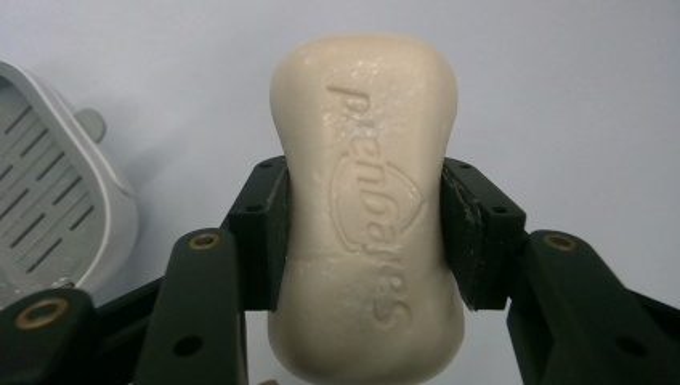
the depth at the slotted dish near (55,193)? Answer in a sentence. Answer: That's 17.1 centimeters.
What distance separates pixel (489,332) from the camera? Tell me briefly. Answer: Looks like 19.4 centimeters.
